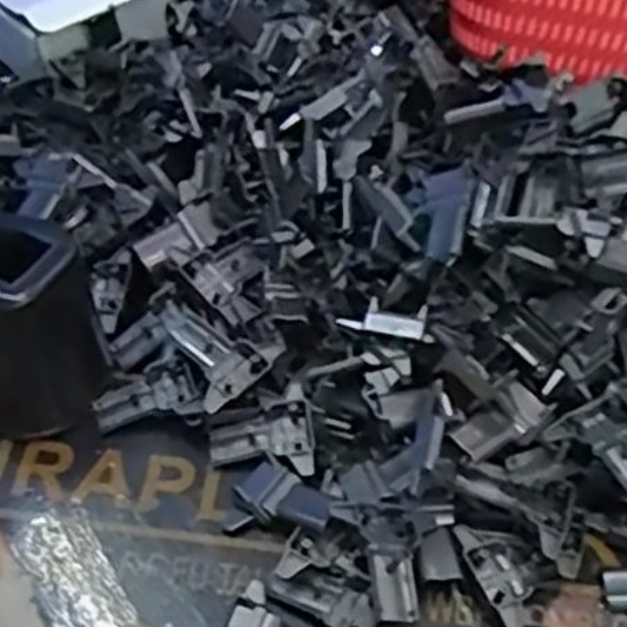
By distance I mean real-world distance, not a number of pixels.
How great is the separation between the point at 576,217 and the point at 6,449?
1.070ft

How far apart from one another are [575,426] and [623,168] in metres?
0.14

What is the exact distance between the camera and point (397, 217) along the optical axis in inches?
19.61

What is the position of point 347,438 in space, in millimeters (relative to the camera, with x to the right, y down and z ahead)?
(19, 70, 488)

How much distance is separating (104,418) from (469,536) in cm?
21.3

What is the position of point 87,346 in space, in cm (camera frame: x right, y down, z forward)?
(-14.1, 2.2, 55.2)

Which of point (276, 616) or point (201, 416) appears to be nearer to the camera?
point (276, 616)

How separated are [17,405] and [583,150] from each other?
363 mm

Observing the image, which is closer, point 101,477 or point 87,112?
point 101,477

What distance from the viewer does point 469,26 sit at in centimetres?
66.7

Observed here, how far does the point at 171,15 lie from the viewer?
2.138 feet

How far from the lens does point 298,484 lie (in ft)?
1.51

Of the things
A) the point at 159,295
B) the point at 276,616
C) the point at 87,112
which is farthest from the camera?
the point at 87,112

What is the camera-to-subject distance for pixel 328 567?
1.418 ft

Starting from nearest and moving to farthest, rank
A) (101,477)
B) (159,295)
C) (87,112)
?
(101,477) < (159,295) < (87,112)

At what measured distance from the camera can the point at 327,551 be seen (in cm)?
44.2

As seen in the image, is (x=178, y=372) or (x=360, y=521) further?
(x=178, y=372)

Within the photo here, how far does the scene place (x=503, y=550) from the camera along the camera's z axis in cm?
44.5

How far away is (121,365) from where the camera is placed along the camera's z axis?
529 millimetres

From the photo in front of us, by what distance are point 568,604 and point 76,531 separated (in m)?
0.26

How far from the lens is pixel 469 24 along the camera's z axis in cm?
66.6

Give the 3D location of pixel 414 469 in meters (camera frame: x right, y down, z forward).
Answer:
(0.050, 0.078, 0.439)

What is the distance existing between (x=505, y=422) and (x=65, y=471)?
0.781 feet
